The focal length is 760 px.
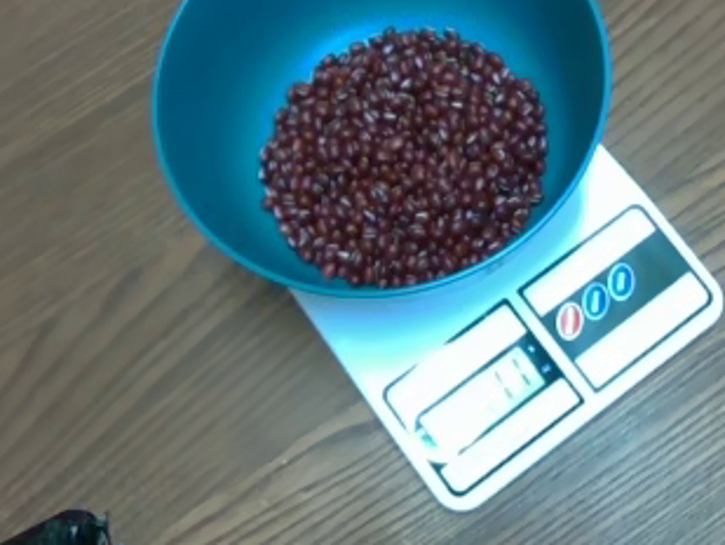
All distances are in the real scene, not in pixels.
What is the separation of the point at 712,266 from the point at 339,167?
17.5 centimetres

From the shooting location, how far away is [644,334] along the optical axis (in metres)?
0.316

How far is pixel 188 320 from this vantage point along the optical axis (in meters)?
0.381

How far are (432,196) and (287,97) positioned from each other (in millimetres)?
86

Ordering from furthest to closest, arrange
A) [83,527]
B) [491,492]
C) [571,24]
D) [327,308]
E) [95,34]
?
[95,34], [327,308], [491,492], [571,24], [83,527]

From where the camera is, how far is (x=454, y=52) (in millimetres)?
337

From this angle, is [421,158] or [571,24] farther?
[421,158]

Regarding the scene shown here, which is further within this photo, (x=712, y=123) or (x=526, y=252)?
(x=712, y=123)

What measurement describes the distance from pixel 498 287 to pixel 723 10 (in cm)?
19.4

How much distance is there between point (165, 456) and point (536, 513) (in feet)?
0.556

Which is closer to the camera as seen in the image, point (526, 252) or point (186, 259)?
point (526, 252)

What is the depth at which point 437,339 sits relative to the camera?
33.0 cm

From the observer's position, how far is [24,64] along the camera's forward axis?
44.8cm

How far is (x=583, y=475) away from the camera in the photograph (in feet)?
1.047

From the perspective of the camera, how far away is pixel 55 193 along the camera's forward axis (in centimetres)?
41.9

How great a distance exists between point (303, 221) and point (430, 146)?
0.201 feet

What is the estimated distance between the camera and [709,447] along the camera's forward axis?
1.019ft

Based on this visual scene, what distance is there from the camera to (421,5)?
346mm

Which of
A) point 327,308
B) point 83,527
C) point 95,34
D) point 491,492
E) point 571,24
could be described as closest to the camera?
point 83,527

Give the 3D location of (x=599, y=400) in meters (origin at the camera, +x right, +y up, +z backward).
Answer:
(0.101, -0.055, -0.313)

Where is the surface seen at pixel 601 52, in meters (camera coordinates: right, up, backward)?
(0.086, 0.079, -0.264)

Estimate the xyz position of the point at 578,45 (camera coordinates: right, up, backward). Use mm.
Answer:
(84, 88, -288)

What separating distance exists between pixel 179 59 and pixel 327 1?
0.251ft
